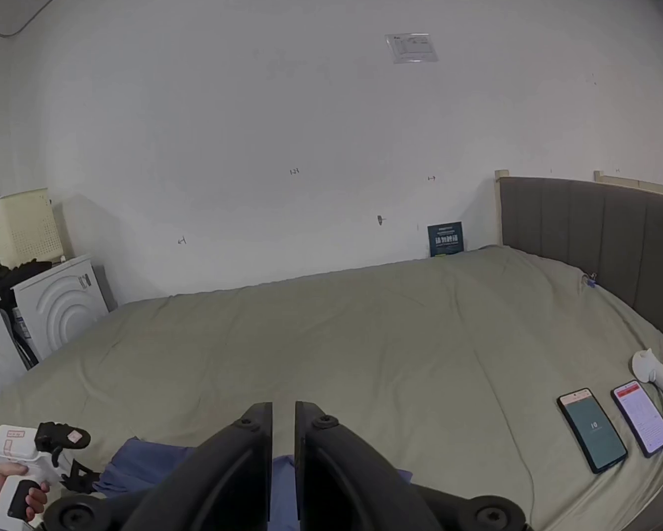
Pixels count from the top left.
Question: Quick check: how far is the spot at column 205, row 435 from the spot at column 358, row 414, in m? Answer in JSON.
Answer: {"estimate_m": 0.271}

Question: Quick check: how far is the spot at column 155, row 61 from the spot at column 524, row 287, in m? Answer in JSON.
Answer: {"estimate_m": 1.863}

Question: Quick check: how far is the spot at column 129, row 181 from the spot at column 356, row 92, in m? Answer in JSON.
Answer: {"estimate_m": 1.227}

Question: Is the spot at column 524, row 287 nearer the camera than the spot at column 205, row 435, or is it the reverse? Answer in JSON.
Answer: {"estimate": "spot at column 205, row 435"}

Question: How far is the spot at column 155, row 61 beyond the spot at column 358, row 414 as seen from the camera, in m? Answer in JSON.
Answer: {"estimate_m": 0.596}

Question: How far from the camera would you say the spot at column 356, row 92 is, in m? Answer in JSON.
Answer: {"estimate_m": 1.118}

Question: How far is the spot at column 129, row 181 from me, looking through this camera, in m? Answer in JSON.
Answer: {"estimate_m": 1.195}

